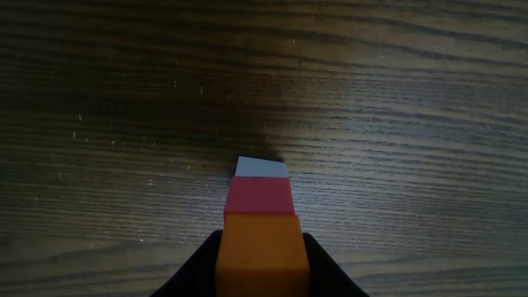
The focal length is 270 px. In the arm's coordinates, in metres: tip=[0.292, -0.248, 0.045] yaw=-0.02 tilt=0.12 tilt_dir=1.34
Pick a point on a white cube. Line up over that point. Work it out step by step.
White cube: pixel (261, 167)
Going straight down, the gripper lands at: (259, 179)
Offset right in the picture ≈ 0.001 m
Offset up in the picture ≈ 0.011 m
Picture right, in the arm's axes = (cos(yaw), sin(yaw)) = (cos(-0.02), sin(-0.02)) = (1.000, -0.020)
Picture up, in the arm's axes = (-sin(yaw), cos(yaw)) = (0.020, 1.000)
Move = offset right × picture right + offset up × picture up = 0.001 × (1.000, -0.020) + 0.011 × (0.020, 1.000) = (0.001, 0.011) m
Target = tip + move = (0.292, -0.248) + (0.001, 0.011) = (0.293, -0.237) m
Length of the move = √(0.001² + 0.011²) = 0.011 m
Lined up before the move (within 0.02 m)? 0.011 < 0.02, so yes
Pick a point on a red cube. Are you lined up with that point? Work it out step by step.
Red cube: pixel (259, 196)
Going straight down, the gripper lands at: (259, 179)
Offset right in the picture ≈ 0.000 m
Offset up in the picture ≈ 0.013 m, ignoring height (the point only appears below the landing spot because of the viewpoint)
Picture right, in the arm's axes = (cos(yaw), sin(yaw)) = (cos(-0.02), sin(-0.02)) = (1.000, -0.020)
Picture up, in the arm's axes = (-sin(yaw), cos(yaw)) = (0.020, 1.000)
Move = offset right × picture right + offset up × picture up = 0.000 × (1.000, -0.020) + 0.013 × (0.020, 1.000) = (0.000, 0.013) m
Target = tip + move = (0.292, -0.248) + (0.000, 0.013) = (0.292, -0.235) m
Length of the move = √(0.000² + 0.013²) = 0.013 m
Lined up (within 0.02 m)? 0.013 < 0.02, so yes
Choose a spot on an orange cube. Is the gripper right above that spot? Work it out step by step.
Orange cube: pixel (261, 252)
Going straight down, the gripper lands at: (259, 179)
Offset right in the picture ≈ 0.001 m
Offset up in the picture ≈ 0.012 m, ignoring height (the point only appears below the landing spot because of the viewpoint)
Picture right, in the arm's axes = (cos(yaw), sin(yaw)) = (cos(-0.02), sin(-0.02)) = (1.000, -0.020)
Picture up, in the arm's axes = (-sin(yaw), cos(yaw)) = (0.020, 1.000)
Move = offset right × picture right + offset up × picture up = 0.001 × (1.000, -0.020) + 0.012 × (0.020, 1.000) = (0.001, 0.012) m
Target = tip + move = (0.292, -0.248) + (0.001, 0.012) = (0.293, -0.236) m
Length of the move = √(0.001² + 0.012²) = 0.012 m
Lined up (within 0.02 m)? 0.012 < 0.02, so yes
